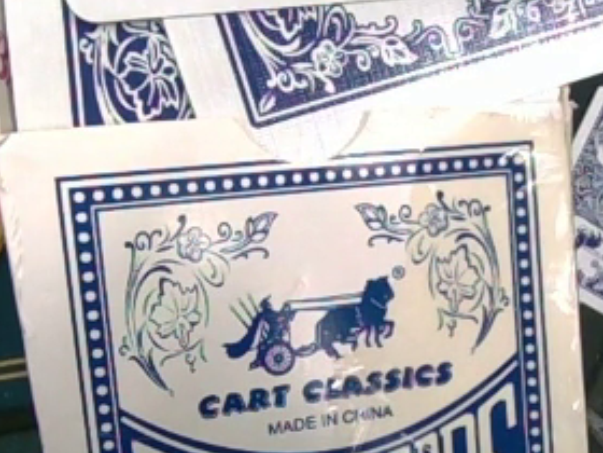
<question>From the camera's viewpoint, is the point at (201, 1) closer in than the point at (597, 313)? Yes or no?</question>
<answer>Yes.</answer>
<question>How far off is the point at (384, 108) from whoever took this picture?</question>
<answer>About 0.105 m.</answer>
<question>How far from the camera would you say the point at (82, 430) is?</question>
<answer>About 0.100 m.</answer>
<question>The point at (300, 132) — depth?</question>
<answer>0.103 m.</answer>
<question>Estimate depth: the point at (492, 98).</question>
<answer>Around 0.108 m.</answer>
<question>From where this photo was taken, how far away is the point at (104, 346)?</question>
<answer>It's roughly 0.099 m from the lens.</answer>
